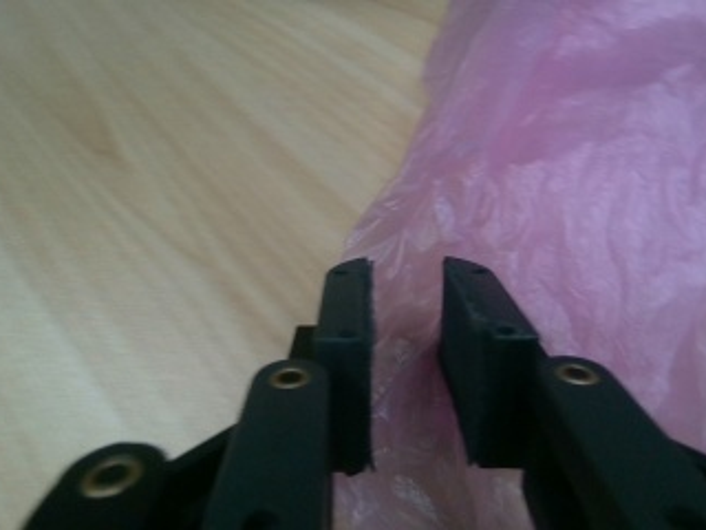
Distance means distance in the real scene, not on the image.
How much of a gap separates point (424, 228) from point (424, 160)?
0.023 m

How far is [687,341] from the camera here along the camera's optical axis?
8.9 cm

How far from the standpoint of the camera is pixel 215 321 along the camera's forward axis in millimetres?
119

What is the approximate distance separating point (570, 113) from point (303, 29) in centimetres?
9.4

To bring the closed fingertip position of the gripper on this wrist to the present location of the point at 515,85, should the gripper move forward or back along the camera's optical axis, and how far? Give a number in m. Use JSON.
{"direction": "forward", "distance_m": 0.022}

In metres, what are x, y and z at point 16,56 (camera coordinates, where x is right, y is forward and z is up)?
(-0.120, 0.174, 0.075)

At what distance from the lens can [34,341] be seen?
0.401 feet

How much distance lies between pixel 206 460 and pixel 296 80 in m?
0.125

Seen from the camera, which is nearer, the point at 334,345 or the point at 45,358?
the point at 334,345

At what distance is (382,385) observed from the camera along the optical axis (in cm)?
9.1

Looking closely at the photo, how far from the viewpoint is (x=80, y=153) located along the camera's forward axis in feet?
0.491

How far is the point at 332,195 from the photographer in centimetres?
13.3

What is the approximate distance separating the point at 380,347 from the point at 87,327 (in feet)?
0.255

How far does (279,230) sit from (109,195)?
0.054m

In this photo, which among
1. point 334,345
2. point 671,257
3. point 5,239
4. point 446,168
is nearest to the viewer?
point 334,345

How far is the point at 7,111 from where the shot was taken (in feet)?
0.531

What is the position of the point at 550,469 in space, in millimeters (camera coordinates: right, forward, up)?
(26, 63, -27)

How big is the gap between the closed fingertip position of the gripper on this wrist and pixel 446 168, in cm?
3.2

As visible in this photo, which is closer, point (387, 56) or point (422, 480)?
point (422, 480)

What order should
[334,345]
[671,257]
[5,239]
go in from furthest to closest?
1. [5,239]
2. [671,257]
3. [334,345]

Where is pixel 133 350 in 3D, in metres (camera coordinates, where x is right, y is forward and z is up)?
(-0.053, 0.118, -0.021)

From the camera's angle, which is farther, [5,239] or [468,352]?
[5,239]

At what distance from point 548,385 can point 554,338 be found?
32 mm

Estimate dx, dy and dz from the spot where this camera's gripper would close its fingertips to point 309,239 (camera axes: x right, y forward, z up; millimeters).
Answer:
(-23, 15, 13)

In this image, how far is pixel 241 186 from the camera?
0.137m

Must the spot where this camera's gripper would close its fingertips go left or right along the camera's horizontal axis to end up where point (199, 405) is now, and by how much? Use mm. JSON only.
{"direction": "left", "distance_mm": 47}

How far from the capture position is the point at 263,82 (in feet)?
0.509
